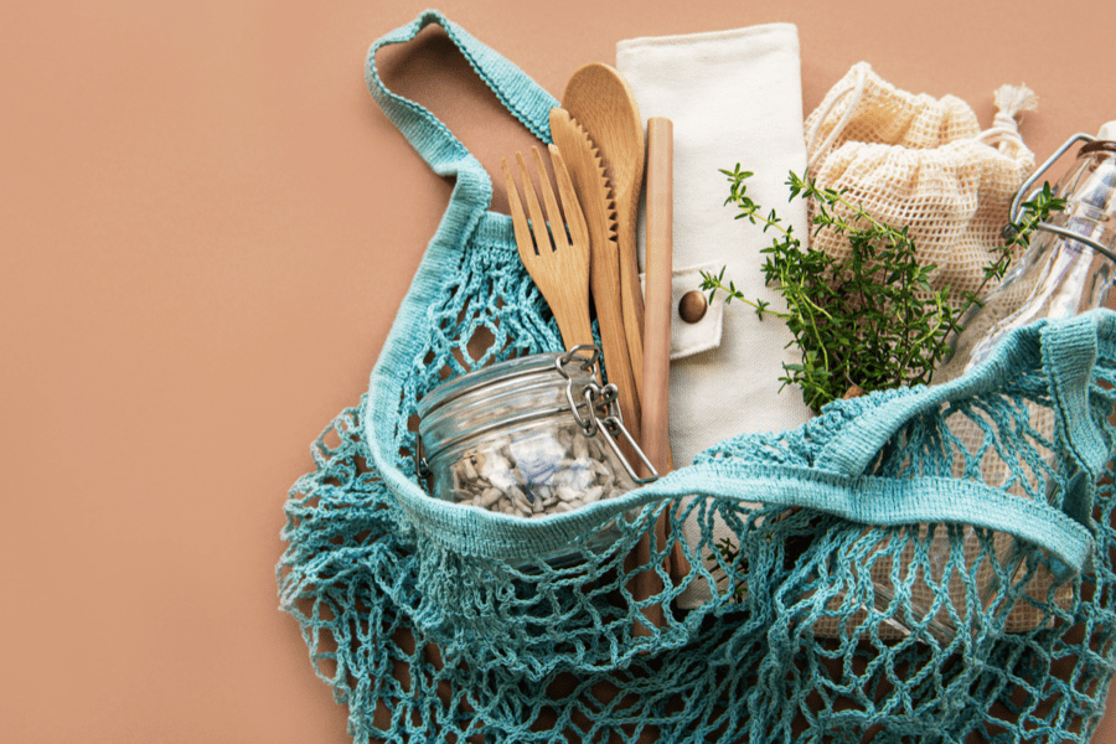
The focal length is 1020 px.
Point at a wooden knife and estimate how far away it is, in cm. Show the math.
Location: (600, 257)
Opposite edges: (566, 110), (637, 440)
Size in pixels = √((637 − 566)² + (440 − 110)²) = 338 px
True size ≈ 13.6 cm
Depth = focal length × true size / size in pixels = 1020 × 13.6 / 338 = 41.0 cm
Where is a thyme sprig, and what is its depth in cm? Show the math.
Location: (859, 293)
Opposite edges: (703, 278), (978, 303)
Size in pixels = √((978 − 703)² + (303 − 278)²) = 276 px
True size ≈ 10.6 cm
Depth = focal length × true size / size in pixels = 1020 × 10.6 / 276 = 39.2 cm
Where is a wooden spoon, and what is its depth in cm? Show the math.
Location: (624, 176)
Opposite edges: (597, 62), (641, 394)
Size in pixels = √((641 − 597)² + (394 − 62)²) = 335 px
True size ≈ 13.7 cm
Depth = focal length × true size / size in pixels = 1020 × 13.7 / 335 = 41.7 cm
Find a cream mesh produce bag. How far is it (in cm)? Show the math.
Location: (940, 221)
Opposite edges: (871, 67), (1009, 628)
Size in pixels = √((1009 − 871)² + (628 − 67)²) = 578 px
True size ≈ 22.9 cm
Depth = focal length × true size / size in pixels = 1020 × 22.9 / 578 = 40.4 cm
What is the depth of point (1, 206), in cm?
44.8
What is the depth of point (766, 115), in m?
0.423
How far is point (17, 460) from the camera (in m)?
0.434
